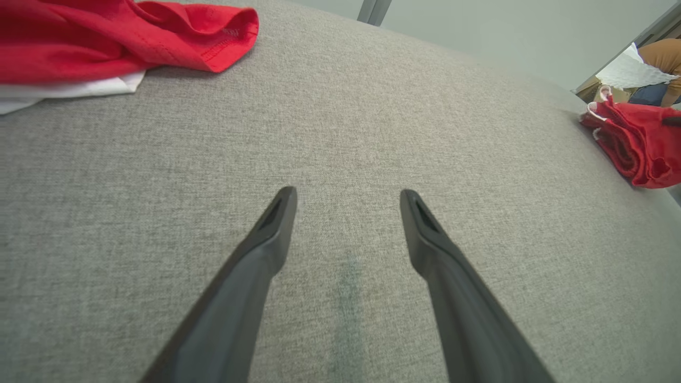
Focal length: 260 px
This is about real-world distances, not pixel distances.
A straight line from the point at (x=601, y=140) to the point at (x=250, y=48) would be 46 cm long.
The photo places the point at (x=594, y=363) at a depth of 16 cm.
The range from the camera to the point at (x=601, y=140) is 34 cm.
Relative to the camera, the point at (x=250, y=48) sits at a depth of 18 cm.
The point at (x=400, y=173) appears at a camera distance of 17 cm.
